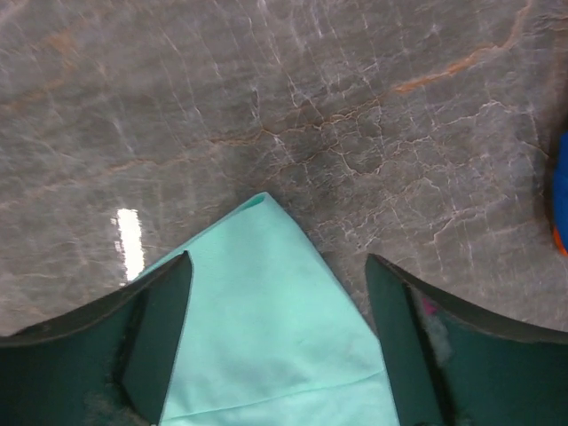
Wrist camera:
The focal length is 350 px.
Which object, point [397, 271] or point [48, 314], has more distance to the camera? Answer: point [48, 314]
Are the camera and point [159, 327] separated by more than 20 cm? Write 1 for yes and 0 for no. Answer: 0
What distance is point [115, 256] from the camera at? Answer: 20.4 cm
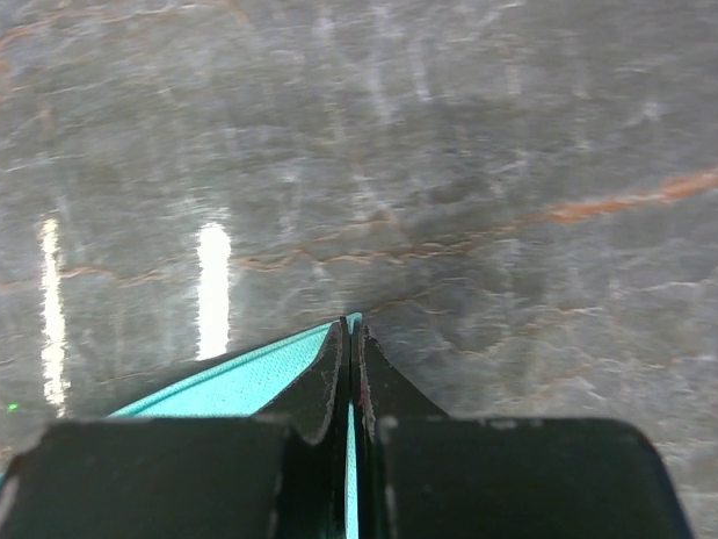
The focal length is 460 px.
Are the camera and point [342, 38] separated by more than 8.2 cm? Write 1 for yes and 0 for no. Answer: 1
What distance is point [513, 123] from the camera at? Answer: 13.8 cm
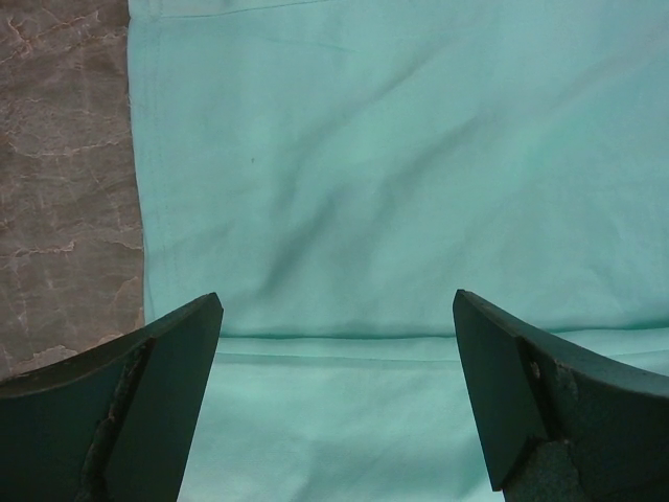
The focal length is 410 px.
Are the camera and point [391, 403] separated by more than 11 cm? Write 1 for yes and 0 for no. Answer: 1
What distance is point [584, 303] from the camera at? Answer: 25.1 cm
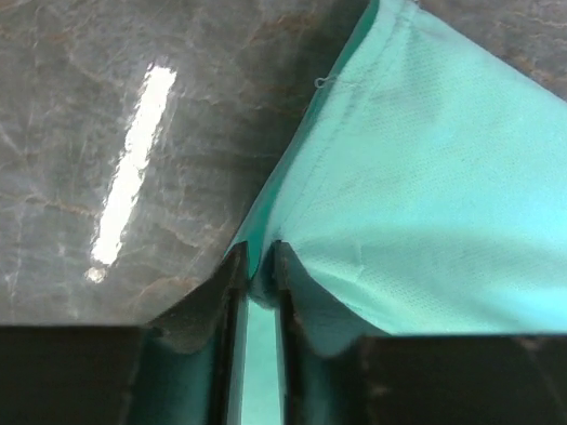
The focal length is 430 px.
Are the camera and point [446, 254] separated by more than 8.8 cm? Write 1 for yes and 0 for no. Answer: 1
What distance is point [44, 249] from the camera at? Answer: 17.8 cm
